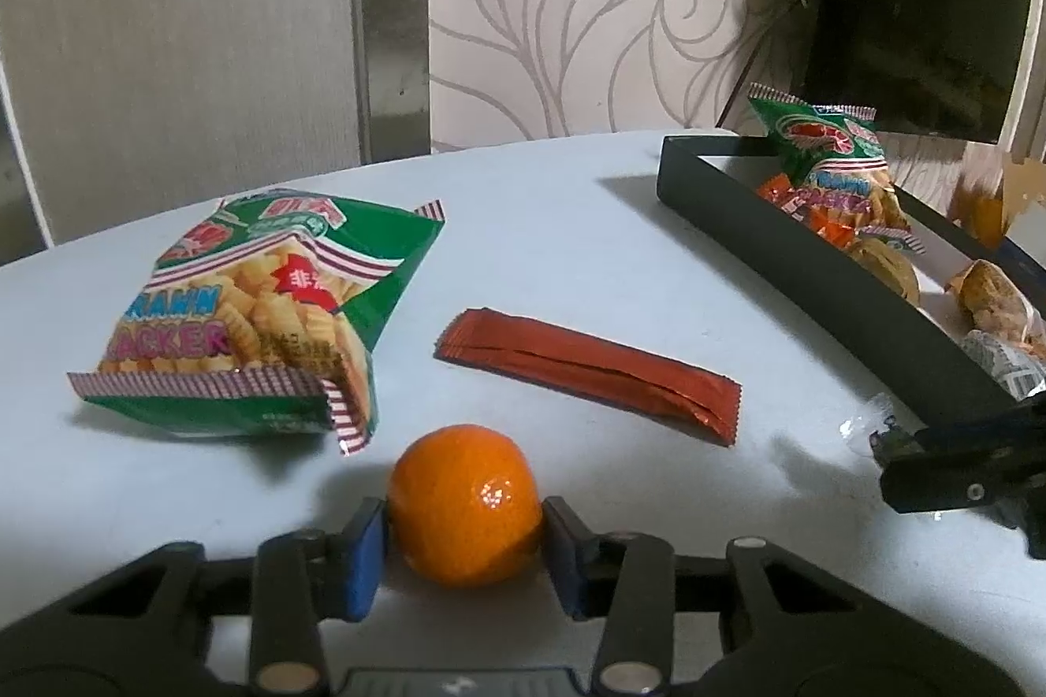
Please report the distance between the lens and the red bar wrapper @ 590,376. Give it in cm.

Around 21.1cm.

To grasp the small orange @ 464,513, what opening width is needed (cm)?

3.5cm

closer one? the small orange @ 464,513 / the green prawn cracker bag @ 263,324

Looks like the small orange.

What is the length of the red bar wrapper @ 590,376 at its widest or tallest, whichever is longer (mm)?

I make the red bar wrapper @ 590,376 about 120mm.

